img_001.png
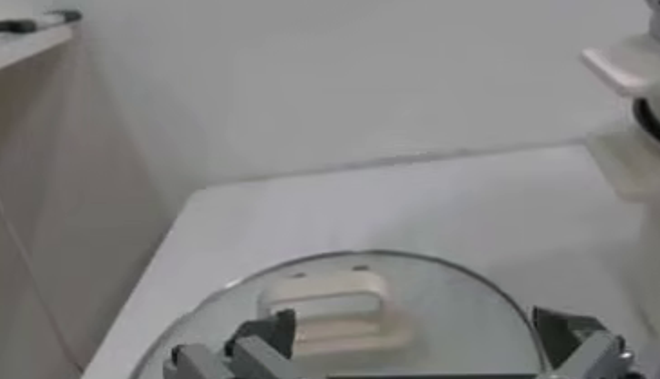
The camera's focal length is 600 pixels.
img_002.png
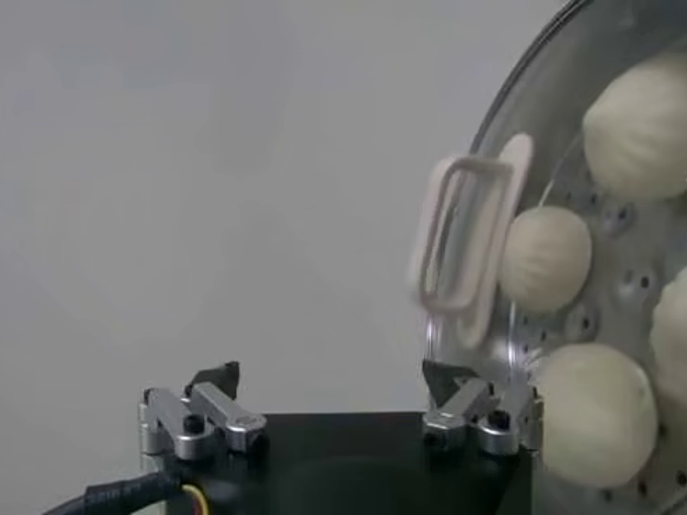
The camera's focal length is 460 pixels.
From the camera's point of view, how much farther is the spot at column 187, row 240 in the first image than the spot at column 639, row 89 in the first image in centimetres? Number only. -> 33.6
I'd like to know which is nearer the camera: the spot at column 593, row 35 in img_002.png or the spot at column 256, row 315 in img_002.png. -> spot at column 593, row 35 in img_002.png
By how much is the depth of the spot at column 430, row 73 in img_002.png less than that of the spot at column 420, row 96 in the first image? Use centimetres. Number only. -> 9.1
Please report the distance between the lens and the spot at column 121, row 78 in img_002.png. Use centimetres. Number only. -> 53.9
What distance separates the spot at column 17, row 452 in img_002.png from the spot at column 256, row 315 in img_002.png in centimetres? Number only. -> 37.5
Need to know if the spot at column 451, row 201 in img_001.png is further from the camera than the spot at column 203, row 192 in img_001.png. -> no
